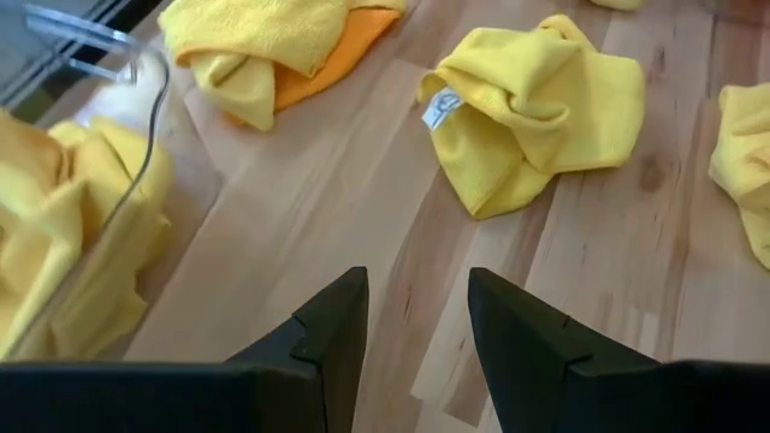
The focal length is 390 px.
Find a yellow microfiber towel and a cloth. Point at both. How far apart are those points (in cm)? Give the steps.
Yellow microfiber towel: at (542, 120), depth ≈ 26.6 cm
Cloth: at (76, 187), depth ≈ 19.2 cm
Offset across the image ≈ 26.5 cm
Depth offset = 26.6 - 19.2 = 7.4 cm
Straight-line distance = √(offset across the image² + depth offset²) = √(26.5² + 7.4²) = 27.5 cm
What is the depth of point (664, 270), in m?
0.27
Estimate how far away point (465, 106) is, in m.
0.28
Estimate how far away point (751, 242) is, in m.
0.27
